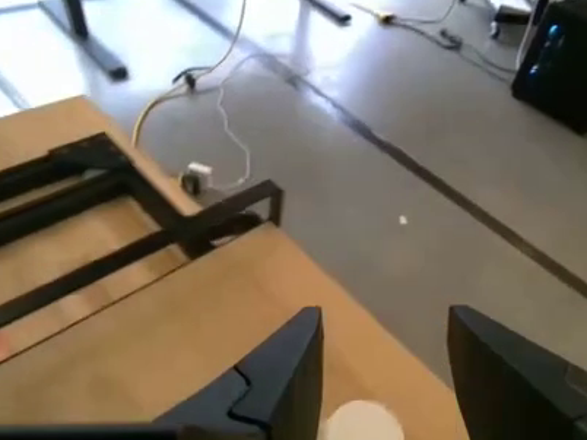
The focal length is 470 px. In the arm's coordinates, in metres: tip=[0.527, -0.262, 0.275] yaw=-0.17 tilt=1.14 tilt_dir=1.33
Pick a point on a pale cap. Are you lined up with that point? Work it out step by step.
Pale cap: at (361, 436)
Where the gripper would land if lowered vertically: (351, 436)
Offset right in the picture ≈ 0.004 m
Offset up in the picture ≈ 0.001 m
Picture right, in the arm's axes = (cos(yaw), sin(yaw)) = (cos(-0.17), sin(-0.17)) = (0.986, -0.169)
Picture up, in the arm's axes = (-sin(yaw), cos(yaw)) = (0.169, 0.986)
Move = offset right × picture right + offset up × picture up = 0.004 × (0.986, -0.169) + 0.001 × (0.169, 0.986) = (0.004, 0.000) m
New position = tip + move = (0.527, -0.262) + (0.004, 0.000) = (0.531, -0.262) m
Distance to move = √(0.004² + 0.000²) = 0.004 m
Lined up (within 0.02 m)? 0.004 < 0.02, so yes
